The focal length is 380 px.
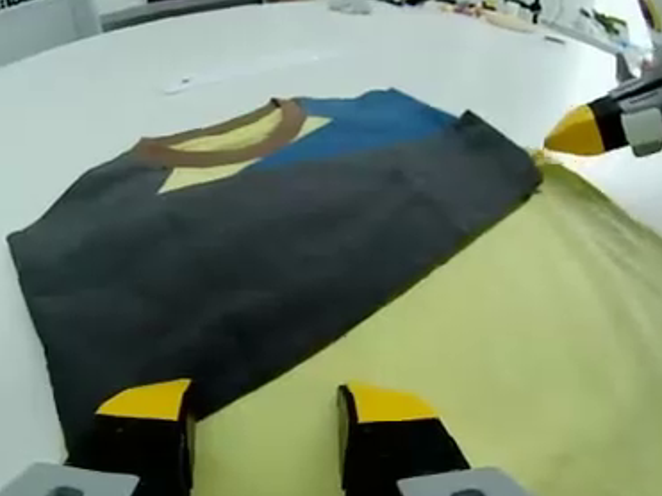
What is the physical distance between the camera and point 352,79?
0.38 metres

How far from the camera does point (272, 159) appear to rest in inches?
9.24

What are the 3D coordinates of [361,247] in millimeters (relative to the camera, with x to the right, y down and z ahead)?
(14, 0, 180)

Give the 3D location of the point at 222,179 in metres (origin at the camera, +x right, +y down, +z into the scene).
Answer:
(-0.064, -0.040, 0.214)

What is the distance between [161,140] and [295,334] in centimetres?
19.0

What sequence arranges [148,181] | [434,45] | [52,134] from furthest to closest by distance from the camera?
[434,45], [52,134], [148,181]

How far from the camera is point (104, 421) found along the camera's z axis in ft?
0.24

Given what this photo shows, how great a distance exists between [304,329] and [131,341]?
0.218 feet

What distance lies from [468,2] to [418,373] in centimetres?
180.5

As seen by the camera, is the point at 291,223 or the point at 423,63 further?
the point at 423,63

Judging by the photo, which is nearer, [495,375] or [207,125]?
[495,375]

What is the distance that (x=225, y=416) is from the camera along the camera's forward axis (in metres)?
0.12

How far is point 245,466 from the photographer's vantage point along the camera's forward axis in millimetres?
104

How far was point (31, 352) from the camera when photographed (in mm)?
118

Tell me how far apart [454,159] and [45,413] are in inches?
10.63

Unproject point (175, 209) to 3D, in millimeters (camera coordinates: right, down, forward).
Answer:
(-82, -20, 188)

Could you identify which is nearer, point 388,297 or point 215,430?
point 215,430

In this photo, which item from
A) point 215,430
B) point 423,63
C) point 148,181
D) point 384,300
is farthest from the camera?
point 423,63

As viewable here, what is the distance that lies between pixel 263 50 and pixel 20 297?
0.45m

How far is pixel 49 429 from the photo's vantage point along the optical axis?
0.10m

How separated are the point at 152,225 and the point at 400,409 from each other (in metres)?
0.15

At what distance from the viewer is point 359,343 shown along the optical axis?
0.474ft

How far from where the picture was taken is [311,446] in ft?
0.37
